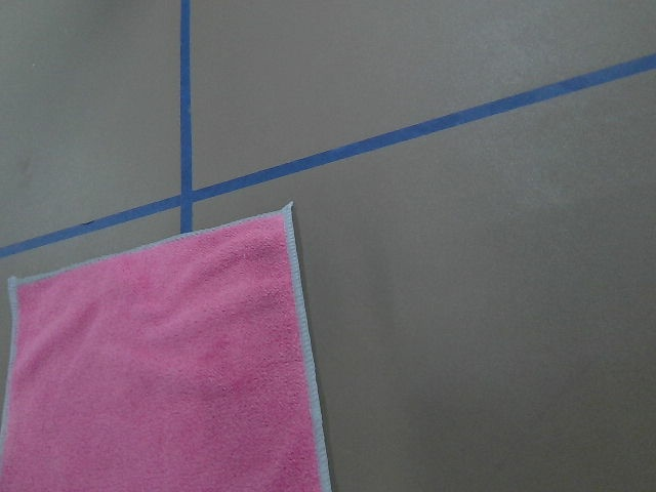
At what distance from the camera does the spot at (650, 80) appear in millimeters?
Answer: Approx. 282mm
distance the spot at (650, 80) and the spot at (541, 286)
Use millimeters.
Answer: Approx. 143mm
Check whether the spot at (128, 145) lies at a greater depth than the spot at (201, 235).
Answer: Yes
How far off is the spot at (541, 286) from whoever took this picture in millimeters?
Answer: Approx. 264mm
From the camera, how far is the spot at (444, 325) in millimeters?
Answer: Approx. 274mm
What is the depth value of the spot at (538, 159) in millimeters?
Answer: Approx. 288mm
At what distance from the camera does the spot at (585, 213) appear in millimeters?
Answer: Approx. 269mm
Estimate the real-world distance between the spot at (585, 213) and the spot at (538, 159). Use millimeters.
Answer: Approx. 43mm
